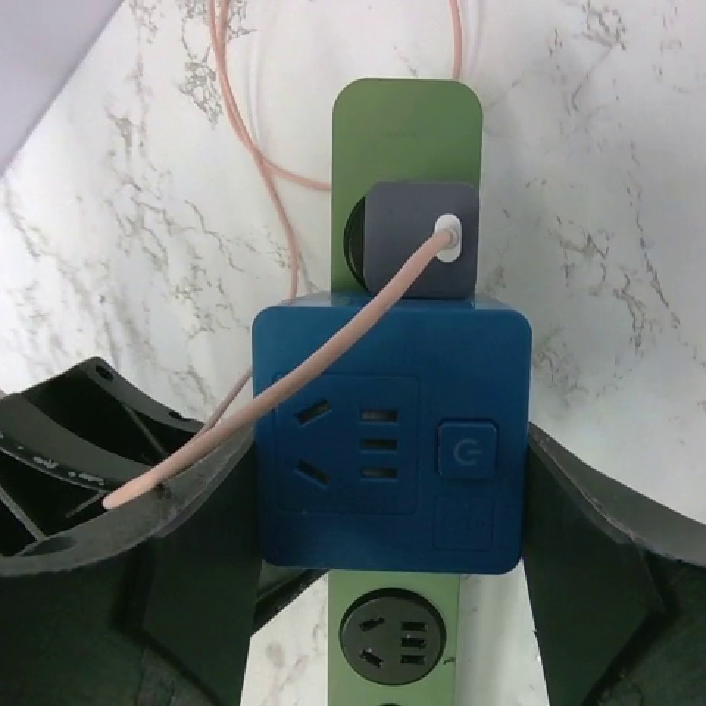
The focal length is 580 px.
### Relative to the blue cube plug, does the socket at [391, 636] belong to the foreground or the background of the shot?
The background

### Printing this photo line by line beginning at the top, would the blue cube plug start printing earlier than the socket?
Yes

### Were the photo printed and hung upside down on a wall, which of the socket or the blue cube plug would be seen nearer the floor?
The blue cube plug

